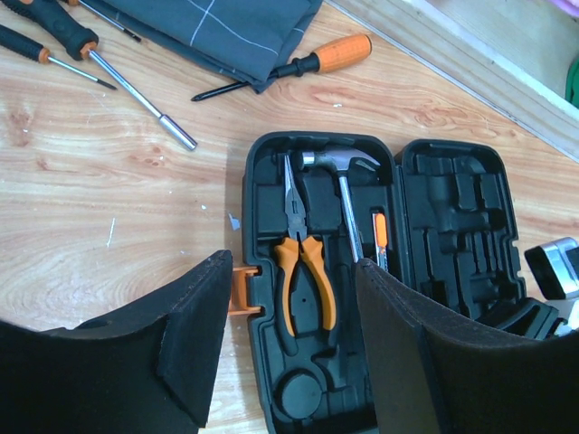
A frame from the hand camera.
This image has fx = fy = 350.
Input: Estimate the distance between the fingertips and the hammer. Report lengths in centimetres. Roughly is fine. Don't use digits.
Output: eighteen centimetres
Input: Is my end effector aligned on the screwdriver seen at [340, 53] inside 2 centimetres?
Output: nope
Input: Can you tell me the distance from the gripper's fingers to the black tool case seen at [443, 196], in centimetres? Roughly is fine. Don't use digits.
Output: twenty-eight centimetres
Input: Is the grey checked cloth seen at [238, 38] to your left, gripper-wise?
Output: yep
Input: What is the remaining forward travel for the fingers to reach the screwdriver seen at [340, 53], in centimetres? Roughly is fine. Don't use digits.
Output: twenty-six centimetres
